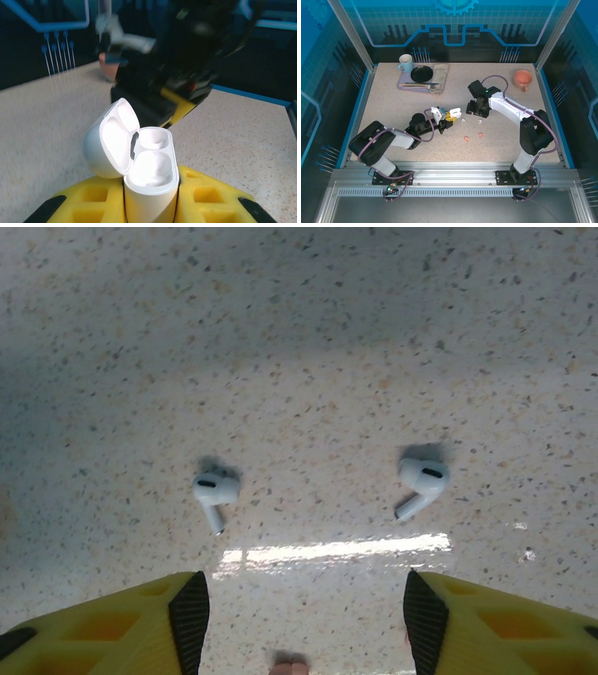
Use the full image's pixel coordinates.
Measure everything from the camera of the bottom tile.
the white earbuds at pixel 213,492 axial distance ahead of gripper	7.7 cm
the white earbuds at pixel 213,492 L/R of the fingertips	left
